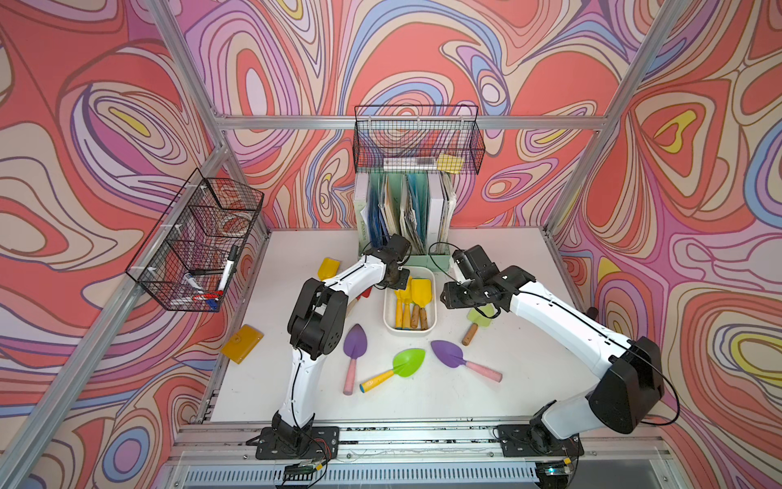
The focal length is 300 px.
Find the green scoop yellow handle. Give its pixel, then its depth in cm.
(406, 363), 87.8 cm
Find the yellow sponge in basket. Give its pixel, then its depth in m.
(447, 162), 0.927 m
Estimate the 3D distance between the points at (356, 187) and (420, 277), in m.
0.379
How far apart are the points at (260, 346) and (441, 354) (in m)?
0.556
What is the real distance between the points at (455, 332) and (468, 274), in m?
0.355
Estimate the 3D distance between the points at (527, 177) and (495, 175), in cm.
11.9
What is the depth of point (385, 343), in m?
0.928
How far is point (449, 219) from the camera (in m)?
1.001
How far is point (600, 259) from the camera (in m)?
0.967
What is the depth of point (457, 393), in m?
0.830
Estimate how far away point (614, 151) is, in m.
0.918
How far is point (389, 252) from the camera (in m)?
0.812
